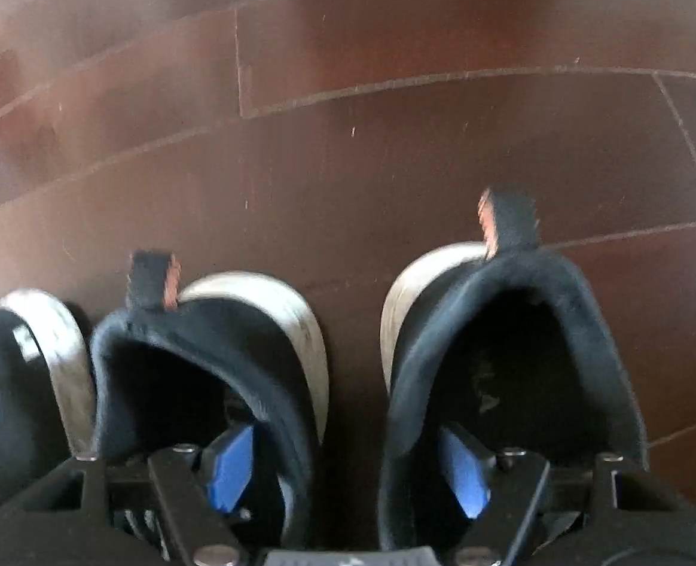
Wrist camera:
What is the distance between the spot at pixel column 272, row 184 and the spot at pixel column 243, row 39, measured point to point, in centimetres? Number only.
12.2

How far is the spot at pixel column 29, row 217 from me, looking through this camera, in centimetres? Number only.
26.4

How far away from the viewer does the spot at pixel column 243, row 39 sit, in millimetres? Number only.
270

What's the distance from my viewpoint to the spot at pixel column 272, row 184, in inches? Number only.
9.5

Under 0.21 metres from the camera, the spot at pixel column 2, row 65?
Nope

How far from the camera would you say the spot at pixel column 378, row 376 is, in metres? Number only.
0.213

